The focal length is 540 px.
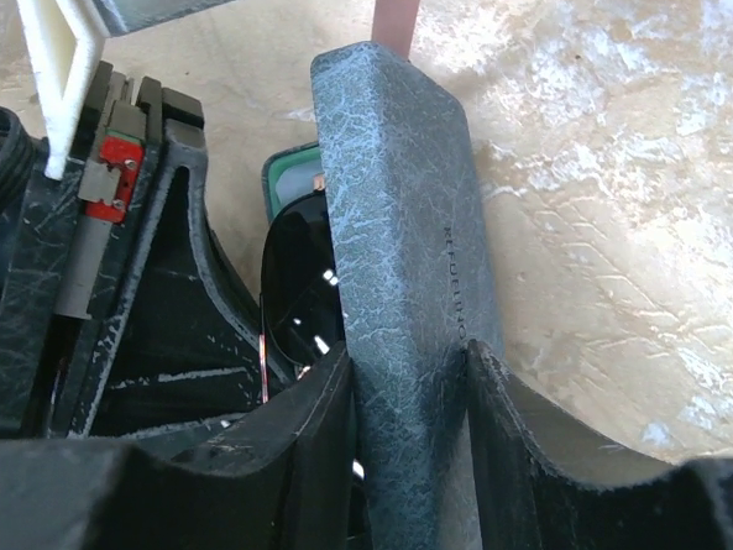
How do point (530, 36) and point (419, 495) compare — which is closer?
point (419, 495)

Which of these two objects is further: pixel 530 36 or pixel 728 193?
pixel 530 36

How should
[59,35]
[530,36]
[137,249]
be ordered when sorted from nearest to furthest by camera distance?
[59,35], [137,249], [530,36]

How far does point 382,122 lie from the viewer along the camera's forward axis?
12.9cm

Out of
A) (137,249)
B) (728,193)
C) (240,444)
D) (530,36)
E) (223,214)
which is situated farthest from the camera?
(223,214)

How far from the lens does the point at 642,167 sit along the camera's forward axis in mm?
175

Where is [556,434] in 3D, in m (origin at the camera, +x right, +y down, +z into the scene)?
(0.029, 0.024, 0.079)

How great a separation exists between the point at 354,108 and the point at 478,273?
63mm

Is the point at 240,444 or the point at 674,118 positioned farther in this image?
the point at 674,118

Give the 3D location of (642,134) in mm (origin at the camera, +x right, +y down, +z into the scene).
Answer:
(94, -48, 175)

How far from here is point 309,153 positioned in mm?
204

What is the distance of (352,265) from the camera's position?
0.127 meters

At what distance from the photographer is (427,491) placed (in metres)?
0.118

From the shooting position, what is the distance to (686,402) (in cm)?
17.1

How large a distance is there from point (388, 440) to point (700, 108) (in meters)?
0.148

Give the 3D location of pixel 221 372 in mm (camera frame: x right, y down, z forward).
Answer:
(-47, 32, 180)

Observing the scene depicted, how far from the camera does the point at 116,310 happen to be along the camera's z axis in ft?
0.480

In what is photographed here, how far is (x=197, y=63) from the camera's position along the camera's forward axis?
0.243 m

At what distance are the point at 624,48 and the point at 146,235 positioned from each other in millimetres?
162

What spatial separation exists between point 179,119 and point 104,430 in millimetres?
98

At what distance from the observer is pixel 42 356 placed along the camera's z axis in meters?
0.145

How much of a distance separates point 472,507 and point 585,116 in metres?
0.134

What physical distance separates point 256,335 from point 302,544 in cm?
11.2
